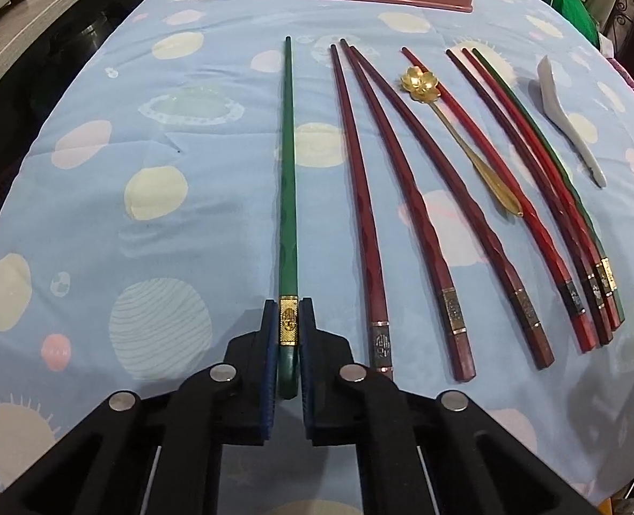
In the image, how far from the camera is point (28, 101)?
0.403 meters

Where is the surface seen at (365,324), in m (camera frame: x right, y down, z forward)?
(0.020, 0.027, 0.131)

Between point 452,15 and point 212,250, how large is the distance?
1.100ft

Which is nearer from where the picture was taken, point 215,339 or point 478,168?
point 215,339

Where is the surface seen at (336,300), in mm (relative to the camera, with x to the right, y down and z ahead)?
(8, 18, 135)

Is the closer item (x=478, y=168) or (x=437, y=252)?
(x=437, y=252)

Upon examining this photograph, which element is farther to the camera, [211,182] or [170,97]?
[170,97]

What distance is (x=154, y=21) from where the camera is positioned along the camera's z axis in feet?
0.778

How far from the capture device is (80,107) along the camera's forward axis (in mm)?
182

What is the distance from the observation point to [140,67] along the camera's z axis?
0.655ft

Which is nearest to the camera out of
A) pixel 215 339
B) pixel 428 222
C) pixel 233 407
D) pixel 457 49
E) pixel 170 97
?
pixel 233 407

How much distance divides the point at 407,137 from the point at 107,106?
20.5 centimetres

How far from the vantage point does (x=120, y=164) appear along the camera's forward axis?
15.9 centimetres

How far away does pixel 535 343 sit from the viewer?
0.125 m

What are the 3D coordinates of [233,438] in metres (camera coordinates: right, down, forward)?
(-0.018, 0.041, 0.065)

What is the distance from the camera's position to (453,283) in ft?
0.457

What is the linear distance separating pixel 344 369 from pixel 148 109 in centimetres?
19.7

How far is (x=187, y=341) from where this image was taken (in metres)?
0.124

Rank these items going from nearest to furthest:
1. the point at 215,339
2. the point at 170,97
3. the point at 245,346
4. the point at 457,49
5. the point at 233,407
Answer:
1. the point at 233,407
2. the point at 245,346
3. the point at 215,339
4. the point at 170,97
5. the point at 457,49

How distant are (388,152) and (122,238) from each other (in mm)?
145

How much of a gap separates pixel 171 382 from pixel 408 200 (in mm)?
135

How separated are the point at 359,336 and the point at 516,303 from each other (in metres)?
0.077

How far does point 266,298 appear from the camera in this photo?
13.4 centimetres
